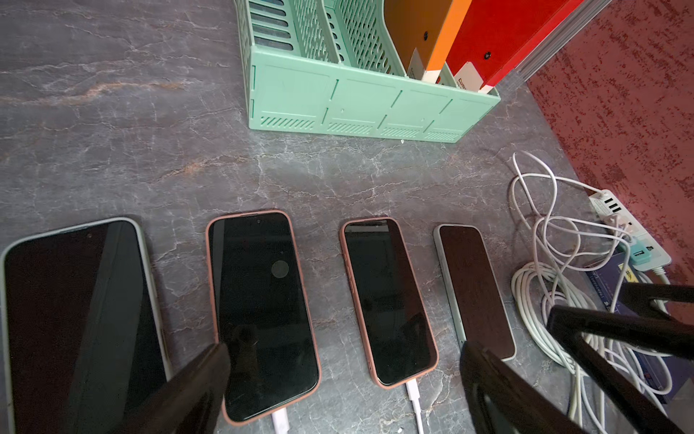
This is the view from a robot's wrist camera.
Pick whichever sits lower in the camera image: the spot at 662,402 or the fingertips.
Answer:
the spot at 662,402
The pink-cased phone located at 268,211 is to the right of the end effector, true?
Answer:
no
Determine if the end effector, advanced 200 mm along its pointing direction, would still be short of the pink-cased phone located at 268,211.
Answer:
no
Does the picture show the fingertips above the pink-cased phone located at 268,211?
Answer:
no
